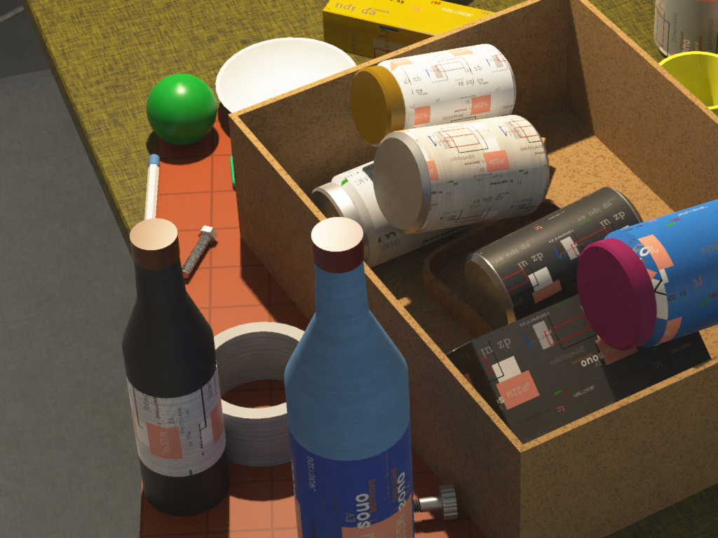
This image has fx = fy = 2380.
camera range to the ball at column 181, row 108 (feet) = 6.2
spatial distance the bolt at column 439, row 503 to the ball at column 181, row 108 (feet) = 1.4
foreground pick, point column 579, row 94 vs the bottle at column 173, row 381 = bottle at column 173, row 381
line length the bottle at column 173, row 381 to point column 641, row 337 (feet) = 1.0
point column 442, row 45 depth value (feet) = 5.9
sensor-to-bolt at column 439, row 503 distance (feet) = 5.2
